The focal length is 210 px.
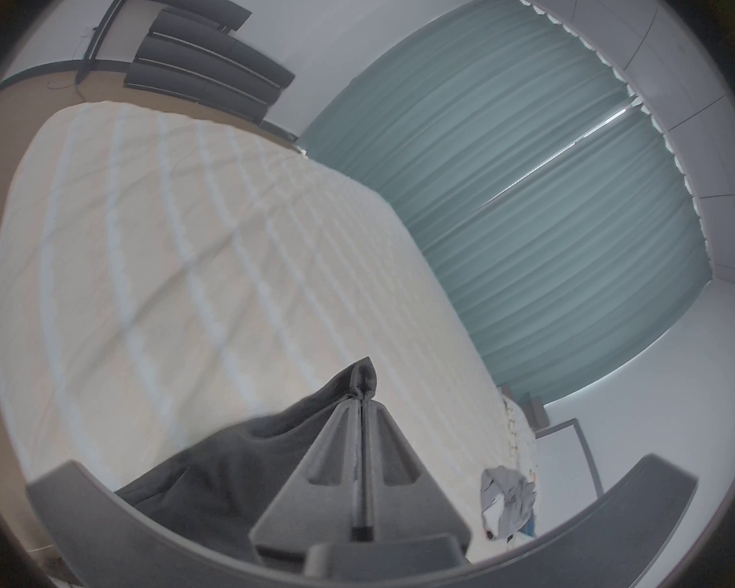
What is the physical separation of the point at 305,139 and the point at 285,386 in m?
2.31

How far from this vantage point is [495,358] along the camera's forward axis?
1.39 meters

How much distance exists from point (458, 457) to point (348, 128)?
2.18 meters

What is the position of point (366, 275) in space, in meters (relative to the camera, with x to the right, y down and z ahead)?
(-0.002, -0.044, 0.504)

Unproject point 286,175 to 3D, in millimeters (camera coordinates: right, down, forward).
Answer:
(-193, -288, 442)

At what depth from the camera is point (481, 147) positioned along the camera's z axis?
111.2 cm

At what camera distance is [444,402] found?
494 millimetres

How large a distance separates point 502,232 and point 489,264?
0.752ft

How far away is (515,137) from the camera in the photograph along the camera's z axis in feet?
3.19

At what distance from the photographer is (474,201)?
4.061 feet

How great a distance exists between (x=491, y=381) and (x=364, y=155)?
1895 mm

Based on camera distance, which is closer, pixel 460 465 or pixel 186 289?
pixel 186 289

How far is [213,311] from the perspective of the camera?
0.614ft

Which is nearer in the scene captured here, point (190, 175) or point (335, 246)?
point (190, 175)

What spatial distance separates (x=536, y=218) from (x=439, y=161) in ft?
2.45

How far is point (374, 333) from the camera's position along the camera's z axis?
15.92 inches

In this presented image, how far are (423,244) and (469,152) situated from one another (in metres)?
0.73

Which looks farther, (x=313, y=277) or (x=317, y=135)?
(x=317, y=135)

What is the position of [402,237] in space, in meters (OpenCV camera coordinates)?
(0.179, -0.293, 1.050)

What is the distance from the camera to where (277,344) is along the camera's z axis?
0.23 metres

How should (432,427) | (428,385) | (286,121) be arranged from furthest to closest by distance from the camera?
(286,121) > (428,385) > (432,427)

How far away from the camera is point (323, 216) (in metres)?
0.49

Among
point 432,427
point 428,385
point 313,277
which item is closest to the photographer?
point 313,277
